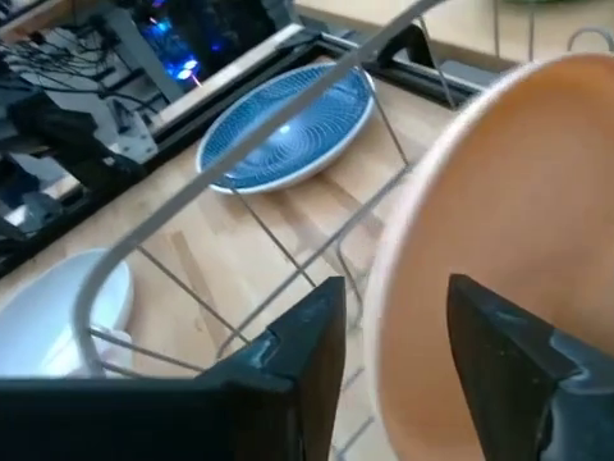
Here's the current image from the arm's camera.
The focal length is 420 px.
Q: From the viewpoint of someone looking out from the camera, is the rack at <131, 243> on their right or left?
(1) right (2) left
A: (2)
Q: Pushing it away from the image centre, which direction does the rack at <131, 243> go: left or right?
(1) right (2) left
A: (2)
